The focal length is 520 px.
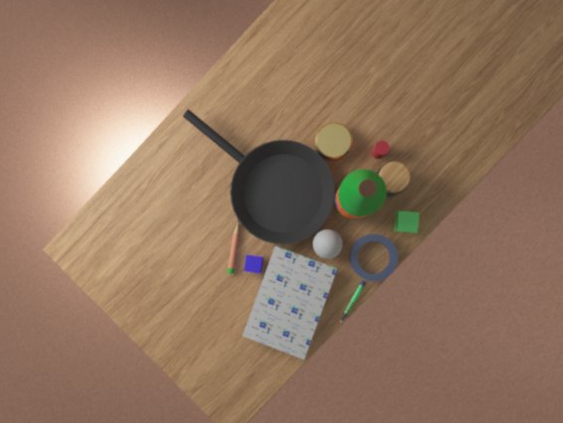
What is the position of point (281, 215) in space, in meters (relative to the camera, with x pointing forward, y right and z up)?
(1.230, 0.001, -0.011)

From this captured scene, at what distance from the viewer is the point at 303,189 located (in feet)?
4.04

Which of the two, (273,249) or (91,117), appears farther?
(91,117)

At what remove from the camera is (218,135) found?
3.925 feet

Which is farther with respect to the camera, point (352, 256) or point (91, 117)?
point (91, 117)

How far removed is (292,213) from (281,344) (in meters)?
0.30

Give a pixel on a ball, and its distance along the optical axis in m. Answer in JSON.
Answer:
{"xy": [327, 243], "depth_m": 1.158}

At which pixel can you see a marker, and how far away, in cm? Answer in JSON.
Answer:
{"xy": [233, 250], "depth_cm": 122.1}

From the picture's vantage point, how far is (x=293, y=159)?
48.64 inches

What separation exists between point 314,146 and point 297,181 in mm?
91

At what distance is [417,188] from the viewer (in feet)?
4.00

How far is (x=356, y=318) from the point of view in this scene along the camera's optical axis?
6.058 feet

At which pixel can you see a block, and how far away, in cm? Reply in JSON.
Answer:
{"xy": [253, 264], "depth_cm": 119.4}

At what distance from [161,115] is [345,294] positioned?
1.08m

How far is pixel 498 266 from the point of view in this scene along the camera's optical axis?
5.999 ft

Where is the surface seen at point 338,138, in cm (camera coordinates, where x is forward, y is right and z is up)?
(120.1, 13.0, 16.6)

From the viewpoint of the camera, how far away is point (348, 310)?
3.946ft

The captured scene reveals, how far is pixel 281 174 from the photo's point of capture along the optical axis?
1.24m

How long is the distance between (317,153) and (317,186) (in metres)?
0.08
